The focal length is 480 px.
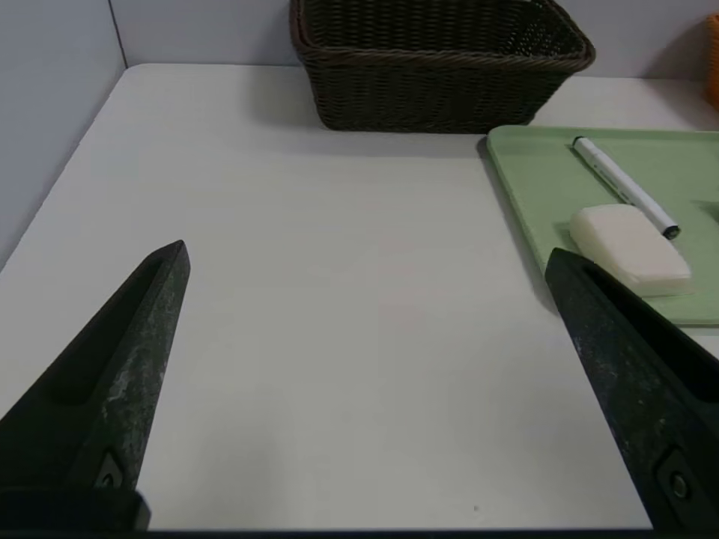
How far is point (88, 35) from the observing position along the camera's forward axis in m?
0.505

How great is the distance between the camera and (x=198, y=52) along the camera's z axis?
615mm

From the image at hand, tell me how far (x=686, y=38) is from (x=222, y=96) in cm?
59.5

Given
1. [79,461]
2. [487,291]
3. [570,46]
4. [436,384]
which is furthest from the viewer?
[570,46]

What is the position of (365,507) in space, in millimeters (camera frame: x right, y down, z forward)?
(3, 129, 261)

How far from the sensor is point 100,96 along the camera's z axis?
0.538 meters

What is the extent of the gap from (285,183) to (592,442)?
0.322 metres

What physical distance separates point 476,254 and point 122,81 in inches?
18.78

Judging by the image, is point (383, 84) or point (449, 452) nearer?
point (449, 452)

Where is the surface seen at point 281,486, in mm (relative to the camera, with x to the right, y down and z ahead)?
(-43, 121, 265)

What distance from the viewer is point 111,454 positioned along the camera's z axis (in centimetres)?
7.4

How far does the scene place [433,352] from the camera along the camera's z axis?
1.099ft

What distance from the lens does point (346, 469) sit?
0.902 ft

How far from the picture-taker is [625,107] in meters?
0.614

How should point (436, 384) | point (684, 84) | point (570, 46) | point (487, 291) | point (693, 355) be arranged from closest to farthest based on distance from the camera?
point (693, 355), point (436, 384), point (487, 291), point (570, 46), point (684, 84)

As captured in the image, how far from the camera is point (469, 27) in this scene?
59.7 cm

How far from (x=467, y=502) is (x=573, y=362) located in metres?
0.129

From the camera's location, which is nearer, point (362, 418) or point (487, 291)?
point (362, 418)

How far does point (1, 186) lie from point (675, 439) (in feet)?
1.457

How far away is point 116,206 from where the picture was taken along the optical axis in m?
0.416

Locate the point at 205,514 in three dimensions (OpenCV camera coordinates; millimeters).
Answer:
(-82, 131, 251)

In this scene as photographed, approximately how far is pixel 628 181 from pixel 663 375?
1.454 ft

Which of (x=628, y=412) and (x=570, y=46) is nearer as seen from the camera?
(x=628, y=412)
